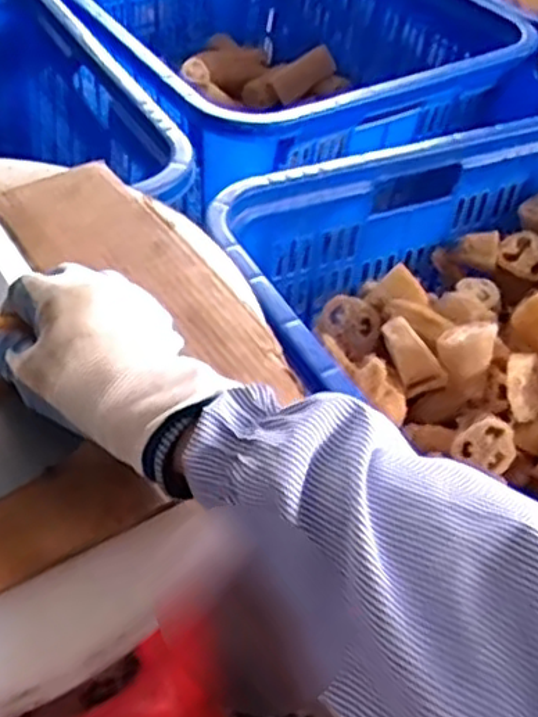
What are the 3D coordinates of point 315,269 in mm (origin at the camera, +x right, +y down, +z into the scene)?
(55, -106, 987)

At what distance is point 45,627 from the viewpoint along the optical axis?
41.2 cm

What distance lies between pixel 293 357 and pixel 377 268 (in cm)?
37.5

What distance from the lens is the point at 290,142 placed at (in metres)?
1.025

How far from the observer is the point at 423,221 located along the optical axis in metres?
1.040

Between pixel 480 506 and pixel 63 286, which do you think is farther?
pixel 63 286

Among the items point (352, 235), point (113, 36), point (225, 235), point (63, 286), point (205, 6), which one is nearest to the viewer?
point (63, 286)

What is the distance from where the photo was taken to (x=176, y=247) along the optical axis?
0.601 metres

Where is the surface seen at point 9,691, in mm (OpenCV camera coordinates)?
(-127, 162, 400)

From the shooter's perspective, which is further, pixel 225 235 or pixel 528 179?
pixel 528 179

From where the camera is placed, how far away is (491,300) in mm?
1017

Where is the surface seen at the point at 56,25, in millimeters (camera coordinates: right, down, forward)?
(-296, -464, 1139)

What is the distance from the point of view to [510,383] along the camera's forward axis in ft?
2.721

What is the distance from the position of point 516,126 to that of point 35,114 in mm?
706

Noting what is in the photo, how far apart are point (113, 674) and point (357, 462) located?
2.100 ft

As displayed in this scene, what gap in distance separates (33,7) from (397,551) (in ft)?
3.520

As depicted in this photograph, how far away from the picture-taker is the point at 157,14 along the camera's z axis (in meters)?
1.747

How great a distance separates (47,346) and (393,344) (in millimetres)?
490

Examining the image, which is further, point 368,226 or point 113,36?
point 113,36

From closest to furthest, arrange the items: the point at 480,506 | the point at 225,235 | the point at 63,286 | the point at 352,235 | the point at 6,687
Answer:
1. the point at 480,506
2. the point at 6,687
3. the point at 63,286
4. the point at 225,235
5. the point at 352,235

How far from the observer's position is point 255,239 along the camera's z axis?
0.900 metres

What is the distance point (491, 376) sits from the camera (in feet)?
2.844

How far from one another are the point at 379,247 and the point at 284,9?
35.90 inches
